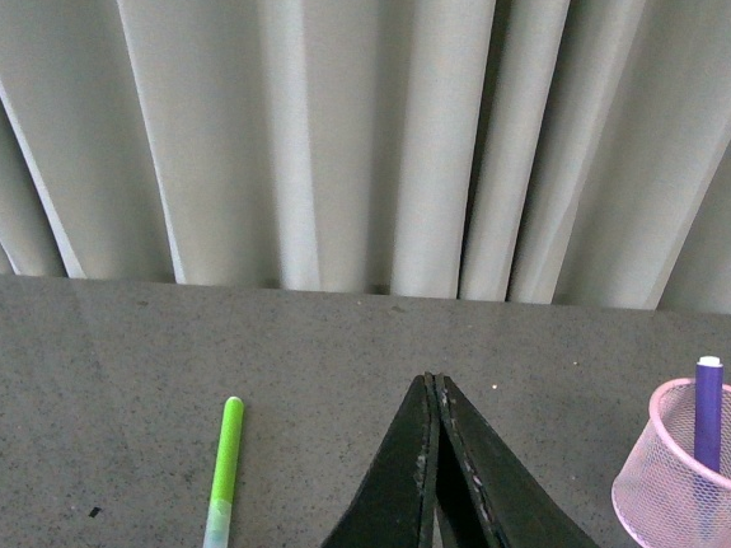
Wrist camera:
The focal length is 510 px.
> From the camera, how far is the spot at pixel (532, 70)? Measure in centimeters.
roughly 44.1cm
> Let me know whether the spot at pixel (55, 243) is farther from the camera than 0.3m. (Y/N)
Y
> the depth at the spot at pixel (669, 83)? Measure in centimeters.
roughly 47.4cm
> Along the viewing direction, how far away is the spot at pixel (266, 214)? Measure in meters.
roughly 0.588m
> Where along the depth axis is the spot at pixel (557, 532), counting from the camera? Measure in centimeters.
roughly 6.0cm
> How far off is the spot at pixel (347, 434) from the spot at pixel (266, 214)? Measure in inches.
roughly 11.1in
